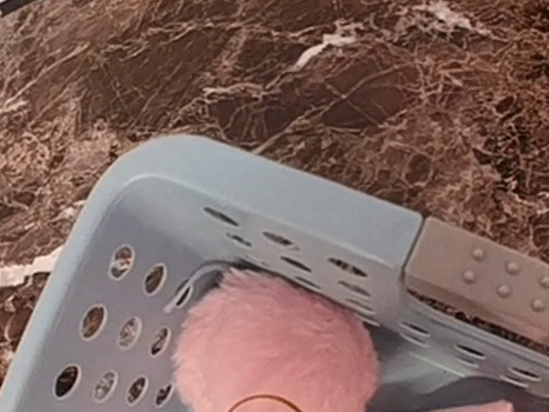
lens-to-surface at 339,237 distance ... 100 mm.
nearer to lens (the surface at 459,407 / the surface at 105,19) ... The surface at 459,407.
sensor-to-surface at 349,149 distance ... 197 mm.
